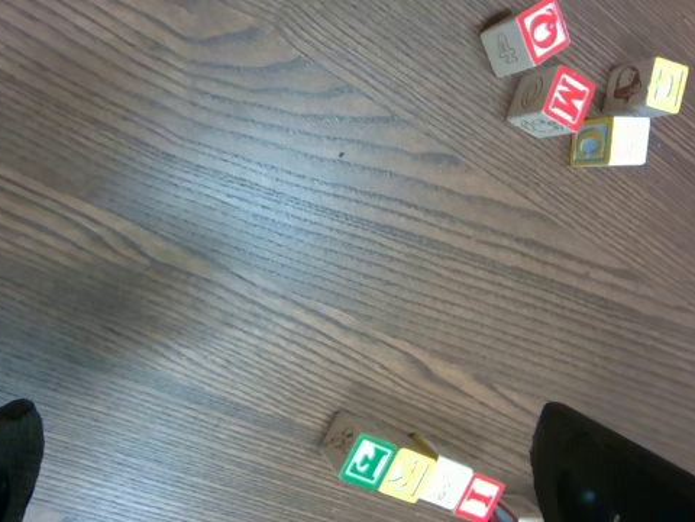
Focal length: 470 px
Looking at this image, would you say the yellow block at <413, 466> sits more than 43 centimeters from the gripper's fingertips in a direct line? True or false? false
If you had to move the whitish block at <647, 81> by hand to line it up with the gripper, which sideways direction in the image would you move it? left
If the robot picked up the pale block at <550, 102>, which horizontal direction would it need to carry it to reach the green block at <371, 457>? left
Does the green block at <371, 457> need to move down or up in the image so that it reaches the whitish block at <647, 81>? up
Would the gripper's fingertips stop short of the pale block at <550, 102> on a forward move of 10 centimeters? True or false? true
